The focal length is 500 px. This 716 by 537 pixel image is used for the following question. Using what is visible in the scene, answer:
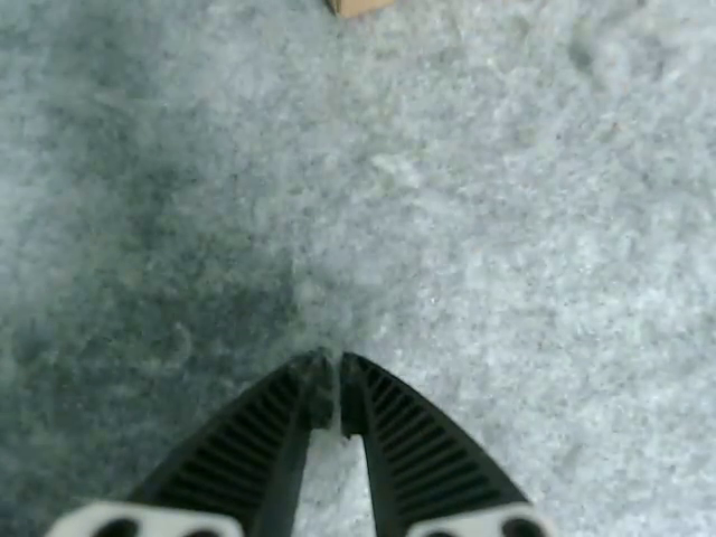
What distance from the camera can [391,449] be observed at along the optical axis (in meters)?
0.10

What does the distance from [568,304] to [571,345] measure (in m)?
0.01

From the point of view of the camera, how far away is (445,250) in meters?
0.14

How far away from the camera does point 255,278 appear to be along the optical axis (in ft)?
0.45

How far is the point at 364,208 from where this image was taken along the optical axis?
142 mm

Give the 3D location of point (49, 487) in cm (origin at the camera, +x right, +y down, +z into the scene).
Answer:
(-8.1, 5.5, 12.7)

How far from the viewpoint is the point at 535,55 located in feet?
0.49

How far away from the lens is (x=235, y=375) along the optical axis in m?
0.13

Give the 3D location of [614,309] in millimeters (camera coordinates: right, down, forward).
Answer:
(68, 11, 141)

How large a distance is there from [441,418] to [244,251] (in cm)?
7.1

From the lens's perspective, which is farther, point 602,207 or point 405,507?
point 602,207

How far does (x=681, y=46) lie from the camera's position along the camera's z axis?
15.4 centimetres

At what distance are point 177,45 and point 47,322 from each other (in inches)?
3.34

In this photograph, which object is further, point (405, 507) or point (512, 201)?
point (512, 201)

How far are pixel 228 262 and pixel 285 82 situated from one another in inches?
2.15

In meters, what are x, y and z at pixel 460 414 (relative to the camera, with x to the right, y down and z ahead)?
(0.024, 0.039, 0.135)

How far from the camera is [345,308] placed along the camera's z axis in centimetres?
13.7

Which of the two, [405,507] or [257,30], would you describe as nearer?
[405,507]

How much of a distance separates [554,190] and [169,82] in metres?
0.11

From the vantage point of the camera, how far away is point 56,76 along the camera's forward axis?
5.62 inches

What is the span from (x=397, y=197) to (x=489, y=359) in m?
0.05
